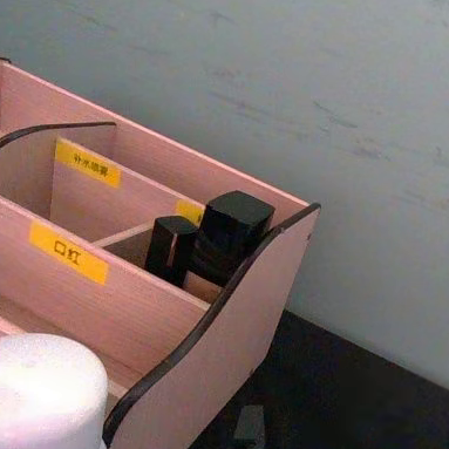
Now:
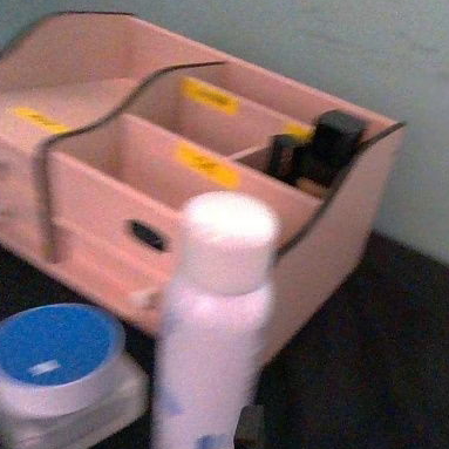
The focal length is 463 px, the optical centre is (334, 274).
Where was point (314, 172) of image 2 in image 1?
[207, 265]
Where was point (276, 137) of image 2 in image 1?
[160, 220]
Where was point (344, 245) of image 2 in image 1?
[246, 344]
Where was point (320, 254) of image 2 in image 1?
[212, 365]
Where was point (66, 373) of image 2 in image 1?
out of view
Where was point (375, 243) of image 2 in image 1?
[289, 324]
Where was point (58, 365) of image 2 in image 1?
out of view
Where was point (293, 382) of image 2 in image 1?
out of view
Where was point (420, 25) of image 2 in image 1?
[338, 98]
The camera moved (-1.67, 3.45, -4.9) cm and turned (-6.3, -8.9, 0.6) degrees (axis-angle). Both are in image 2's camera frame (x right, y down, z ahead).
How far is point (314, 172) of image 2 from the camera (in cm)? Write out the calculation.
Match in image 1: (207, 265)
Lens distortion: small
With the camera's turn undone = (207, 265) rotated by (6.3, 8.9, -0.6) degrees = (281, 216)
Parallax in y = 216 - 172 = 44 px
Pixels from centre = 216 - 274 = -58 px
Depth = (focal length * move down - pixels from centre * move ahead) / parallax = (463 * 3.45 - (-58) * (-4.9)) / 44 = (1597.35 - 284.2) / 44 = 1313.15 / 44 = 29.8 cm
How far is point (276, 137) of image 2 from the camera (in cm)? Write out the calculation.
Match in image 1: (160, 220)
Lens distortion: small
With the camera's turn undone = (160, 220) rotated by (6.3, 8.9, -0.6) degrees = (235, 172)
Parallax in x = 235 - 276 = -41 px
Pixels from centre = 235 - 334 = -99 px
Depth = (focal length * move right - pixels from centre * move ahead) / parallax = (463 * (-1.67) - (-99) * (-4.9)) / (-41) = (-773.21 - 485.1) / (-41) = -1258.31 / (-41) = 30.7 cm
